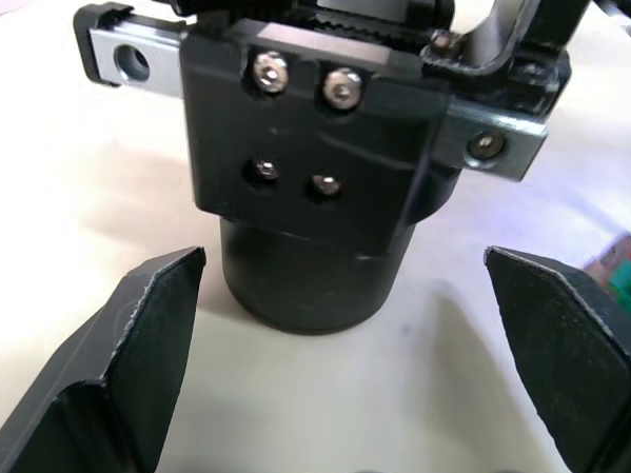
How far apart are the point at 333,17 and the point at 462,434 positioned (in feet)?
0.28

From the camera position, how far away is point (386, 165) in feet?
0.20

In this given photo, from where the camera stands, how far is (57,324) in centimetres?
9.4

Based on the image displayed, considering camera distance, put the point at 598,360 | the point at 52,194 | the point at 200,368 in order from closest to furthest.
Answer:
the point at 598,360 < the point at 200,368 < the point at 52,194

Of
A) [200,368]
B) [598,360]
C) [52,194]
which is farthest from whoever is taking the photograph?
[52,194]

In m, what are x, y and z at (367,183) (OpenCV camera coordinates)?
(0.008, -0.008, 0.064)

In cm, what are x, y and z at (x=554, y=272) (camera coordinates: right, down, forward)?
(4.3, 0.6, 7.4)

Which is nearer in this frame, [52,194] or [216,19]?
[216,19]

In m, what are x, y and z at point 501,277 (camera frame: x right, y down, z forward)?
(0.040, 0.009, 0.089)

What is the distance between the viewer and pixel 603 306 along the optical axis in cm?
6.6

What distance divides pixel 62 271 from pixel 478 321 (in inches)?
4.21

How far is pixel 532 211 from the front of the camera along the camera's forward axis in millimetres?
141

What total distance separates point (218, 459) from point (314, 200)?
0.169 ft

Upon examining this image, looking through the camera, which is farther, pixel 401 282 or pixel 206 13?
pixel 401 282

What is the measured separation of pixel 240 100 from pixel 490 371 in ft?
0.27

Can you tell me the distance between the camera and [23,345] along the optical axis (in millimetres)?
90

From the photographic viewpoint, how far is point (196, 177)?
0.07 m

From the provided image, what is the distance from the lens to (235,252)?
0.306 feet

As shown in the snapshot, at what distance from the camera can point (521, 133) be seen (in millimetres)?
63

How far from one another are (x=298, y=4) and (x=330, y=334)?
0.232 feet

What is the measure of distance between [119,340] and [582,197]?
15.6 centimetres

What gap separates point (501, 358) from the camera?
9.9cm

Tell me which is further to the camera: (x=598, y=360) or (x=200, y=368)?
(x=200, y=368)
